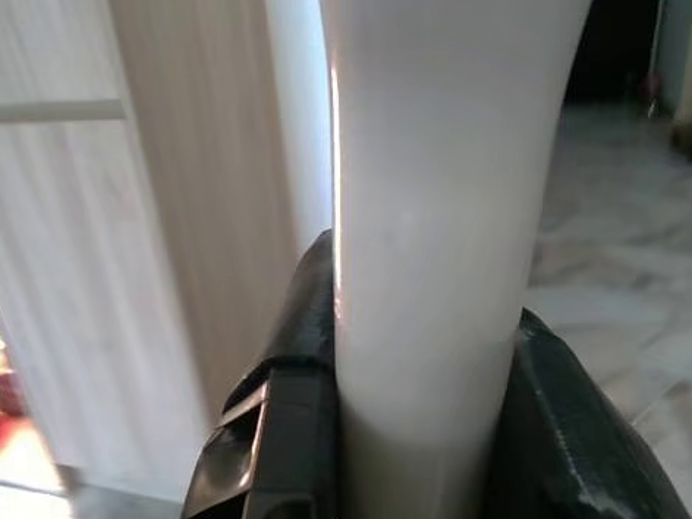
Along the camera's viewing axis, the surface at [140, 464] is 43.7 in out.
Along the camera's viewing axis, the surface at [176, 244] is 35.3 in out.
Along the camera's viewing axis, the surface at [148, 449] is 42.6 in out.
